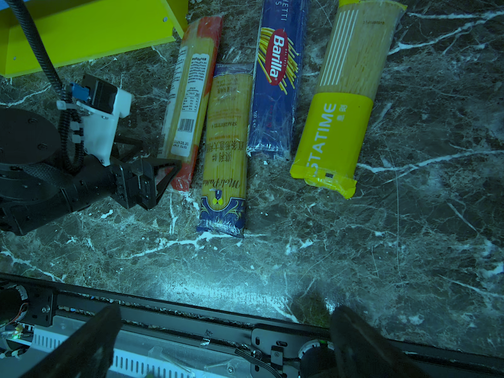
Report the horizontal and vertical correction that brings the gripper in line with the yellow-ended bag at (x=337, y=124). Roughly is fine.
161 mm right, 37 mm up
